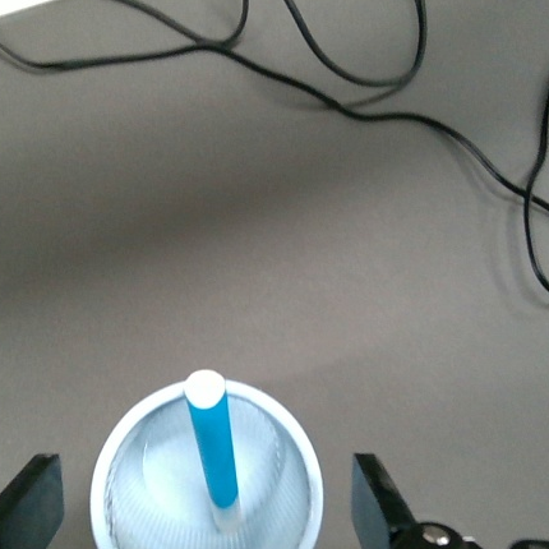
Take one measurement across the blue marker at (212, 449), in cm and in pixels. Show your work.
Real span ≈ 1.4 cm
Edge pixels: (199, 453), (233, 445)
Span in the image = sqrt((233 - 199)^2 + (453 - 445)^2) = 35 px
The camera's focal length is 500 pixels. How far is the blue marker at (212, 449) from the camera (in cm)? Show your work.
Depth = focal length * real span / span in the image = 500 * 1.4 / 35 = 20.0 cm
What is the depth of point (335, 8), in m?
0.35
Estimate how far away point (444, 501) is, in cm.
28.7
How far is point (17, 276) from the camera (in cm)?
29.9
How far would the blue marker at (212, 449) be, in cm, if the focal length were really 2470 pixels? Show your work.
Depth = focal length * real span / span in the image = 2470 * 1.4 / 35 = 98.8 cm
